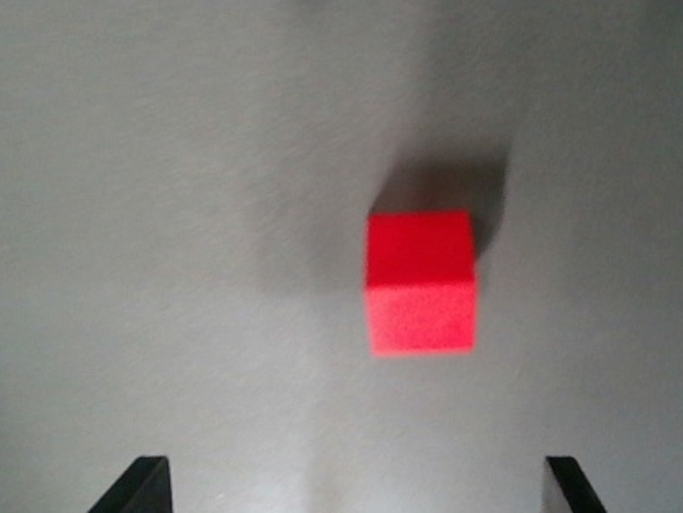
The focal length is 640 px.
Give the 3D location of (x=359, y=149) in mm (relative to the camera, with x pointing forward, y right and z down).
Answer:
(203, 6, -34)

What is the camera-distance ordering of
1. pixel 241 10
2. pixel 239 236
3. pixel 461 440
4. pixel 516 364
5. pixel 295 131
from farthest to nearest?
pixel 461 440 → pixel 516 364 → pixel 239 236 → pixel 295 131 → pixel 241 10

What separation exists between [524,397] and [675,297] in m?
0.090

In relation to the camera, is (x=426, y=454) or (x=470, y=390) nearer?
(x=470, y=390)

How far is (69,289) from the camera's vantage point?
0.263 metres

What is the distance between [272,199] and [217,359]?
0.342 feet

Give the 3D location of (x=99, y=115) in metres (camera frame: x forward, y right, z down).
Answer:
(0.200, -0.074, -0.043)

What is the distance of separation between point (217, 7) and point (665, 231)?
16.7 centimetres

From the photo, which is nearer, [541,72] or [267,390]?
[541,72]

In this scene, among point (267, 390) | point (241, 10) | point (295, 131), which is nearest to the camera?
point (241, 10)

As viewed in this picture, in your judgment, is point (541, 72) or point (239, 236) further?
point (239, 236)

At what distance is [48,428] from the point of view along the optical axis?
351 mm

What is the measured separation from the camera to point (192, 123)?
200 millimetres

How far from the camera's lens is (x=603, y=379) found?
0.943 ft

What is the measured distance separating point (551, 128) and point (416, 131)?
0.136 feet

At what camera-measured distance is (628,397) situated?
298 millimetres

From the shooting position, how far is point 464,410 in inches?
12.33

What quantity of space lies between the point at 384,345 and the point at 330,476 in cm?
19.2

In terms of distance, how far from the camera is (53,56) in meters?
0.186

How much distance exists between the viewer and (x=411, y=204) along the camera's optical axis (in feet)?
0.715

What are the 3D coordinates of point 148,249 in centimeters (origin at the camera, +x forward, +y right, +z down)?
(24.3, -7.2, -0.2)

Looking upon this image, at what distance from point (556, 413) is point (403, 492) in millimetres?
123

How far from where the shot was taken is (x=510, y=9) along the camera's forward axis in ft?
0.544
